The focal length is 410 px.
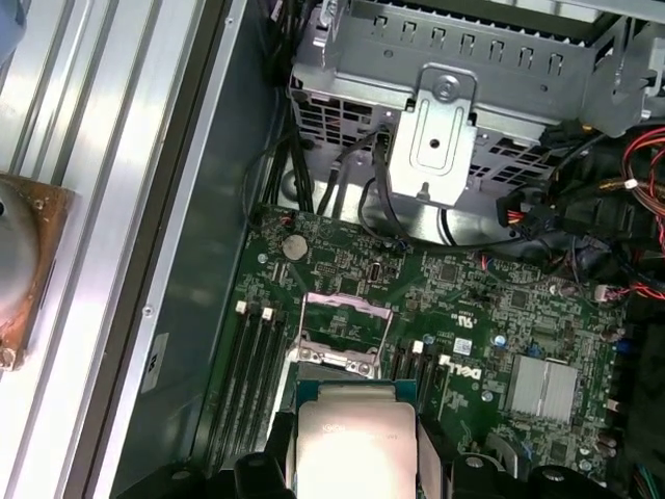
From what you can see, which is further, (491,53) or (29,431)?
(29,431)

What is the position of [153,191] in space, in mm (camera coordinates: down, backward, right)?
(-28, -181, -79)

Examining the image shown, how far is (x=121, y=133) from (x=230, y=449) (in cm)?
28.4

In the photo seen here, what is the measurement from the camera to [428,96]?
25.4 centimetres

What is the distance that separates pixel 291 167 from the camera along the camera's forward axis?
35.4cm

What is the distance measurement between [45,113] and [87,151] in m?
0.05

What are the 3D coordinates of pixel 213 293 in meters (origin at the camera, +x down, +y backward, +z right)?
(0.027, -0.284, -0.083)

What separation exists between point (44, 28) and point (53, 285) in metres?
0.24

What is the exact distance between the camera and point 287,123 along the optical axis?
0.34m

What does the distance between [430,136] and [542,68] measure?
0.277ft

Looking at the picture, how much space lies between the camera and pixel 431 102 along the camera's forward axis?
0.833 feet

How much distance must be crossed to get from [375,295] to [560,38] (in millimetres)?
214

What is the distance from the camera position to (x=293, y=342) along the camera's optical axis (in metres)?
0.32

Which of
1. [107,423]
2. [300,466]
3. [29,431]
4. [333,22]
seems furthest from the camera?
[29,431]

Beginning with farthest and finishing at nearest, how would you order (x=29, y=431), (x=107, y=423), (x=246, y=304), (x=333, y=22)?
(x=29, y=431) > (x=246, y=304) > (x=333, y=22) > (x=107, y=423)

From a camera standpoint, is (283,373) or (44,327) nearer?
(283,373)

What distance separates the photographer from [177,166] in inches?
7.19

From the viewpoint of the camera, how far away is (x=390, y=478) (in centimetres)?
14.1

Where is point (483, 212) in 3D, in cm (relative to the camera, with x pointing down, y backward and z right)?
(-3.5, -34.3, 12.6)

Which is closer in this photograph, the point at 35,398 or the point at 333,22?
the point at 333,22

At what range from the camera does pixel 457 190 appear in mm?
249

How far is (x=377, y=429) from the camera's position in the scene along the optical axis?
0.14 m

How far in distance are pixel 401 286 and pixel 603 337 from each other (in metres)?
0.16
